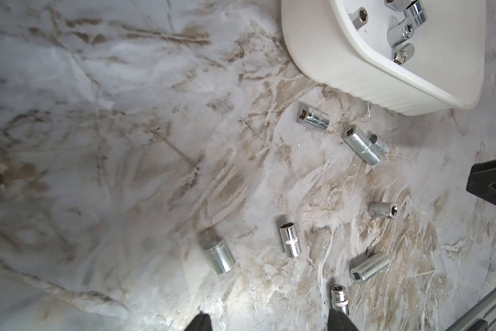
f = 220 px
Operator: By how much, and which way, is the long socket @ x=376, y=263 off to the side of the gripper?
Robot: It's 4 inches right.
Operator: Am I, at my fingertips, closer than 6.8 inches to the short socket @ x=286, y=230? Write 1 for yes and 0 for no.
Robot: 1
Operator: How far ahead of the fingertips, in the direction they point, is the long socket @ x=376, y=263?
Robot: The long socket @ x=376, y=263: 5 inches.
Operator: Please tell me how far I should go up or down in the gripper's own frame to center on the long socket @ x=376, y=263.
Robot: Move 3 inches down.
